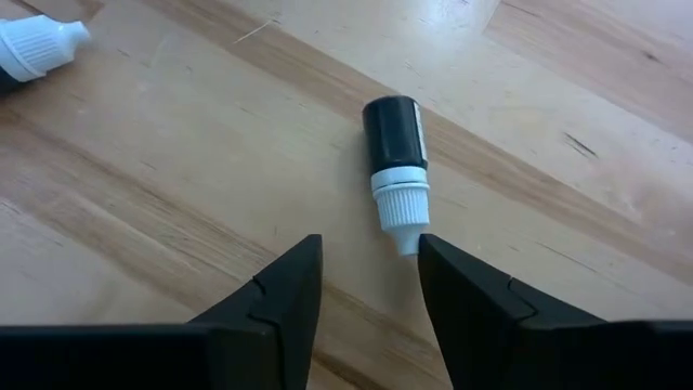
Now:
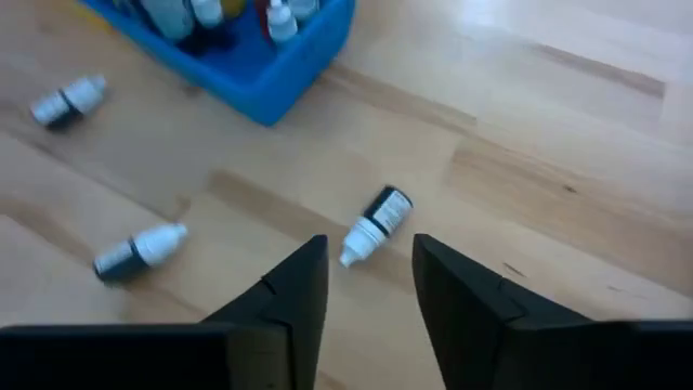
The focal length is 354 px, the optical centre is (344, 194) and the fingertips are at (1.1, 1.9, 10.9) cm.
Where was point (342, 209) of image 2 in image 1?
[349, 44]
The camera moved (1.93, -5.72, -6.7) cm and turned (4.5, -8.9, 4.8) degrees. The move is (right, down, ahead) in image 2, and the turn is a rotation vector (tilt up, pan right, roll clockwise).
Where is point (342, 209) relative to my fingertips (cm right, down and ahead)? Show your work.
Same point in image 1: (349, 44)
Lens distortion: small
With the camera's turn undone = (349, 44) rotated by (-4.5, 8.9, -4.8) degrees = (392, 72)
Shift in y = 72 - 209 = -137 px
Pixels from centre = 72 - 194 = -122 px
Depth = (focal length × move down - pixels from centre × move ahead) / shift = (354 × (-5.72) - (-122) × (-6.7)) / (-137) = (-2024.88 - 817.4) / (-137) = -2842.28 / (-137) = 20.7 cm
Right of the camera = (x - centre x) × depth / focal length = (342 - 344) × 20.7 / 354 = -0.1 cm
Down from the camera = (y - centre y) × depth / focal length = (209 - 194) × 20.7 / 354 = 0.9 cm
From the fingertips = (right, down, depth) - fingertips = (-0.1, 0.9, 20.7) - (1.1, 1.9, 10.9) = (-1.2, -1.0, 9.8) cm
Between the fingers? no
